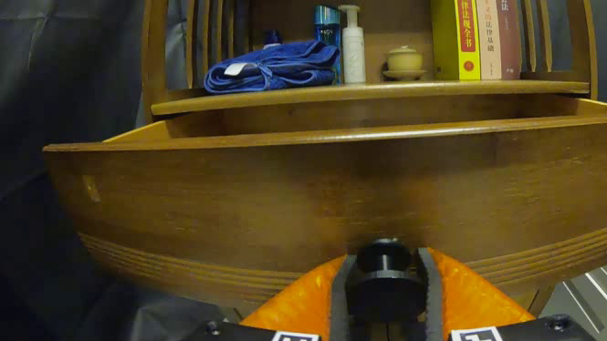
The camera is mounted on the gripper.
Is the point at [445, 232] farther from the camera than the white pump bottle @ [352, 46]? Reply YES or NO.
NO
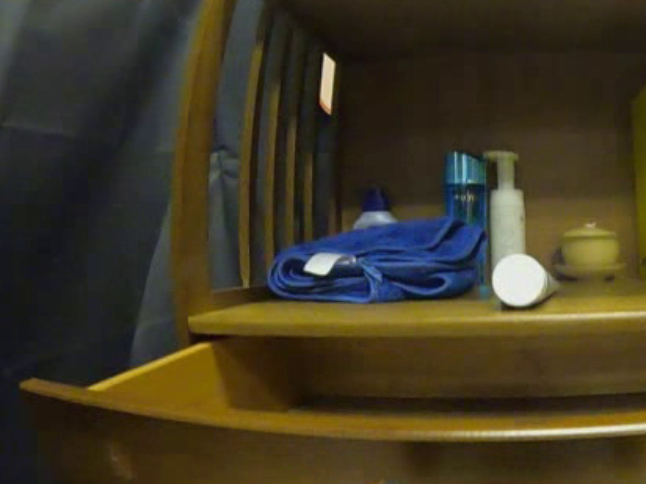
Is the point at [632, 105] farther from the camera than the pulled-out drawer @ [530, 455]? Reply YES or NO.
YES
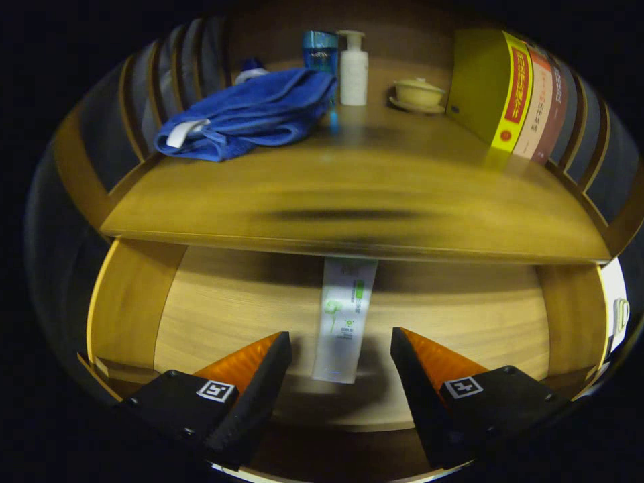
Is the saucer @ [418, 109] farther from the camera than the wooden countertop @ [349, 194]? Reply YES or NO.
YES
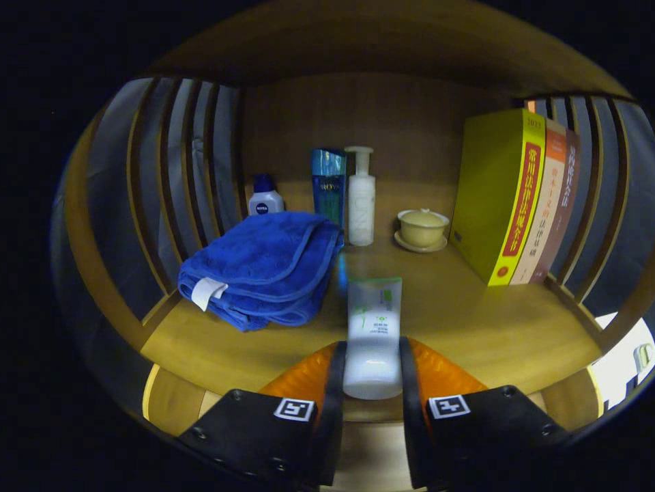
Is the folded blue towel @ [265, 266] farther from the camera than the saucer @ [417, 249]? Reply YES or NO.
NO
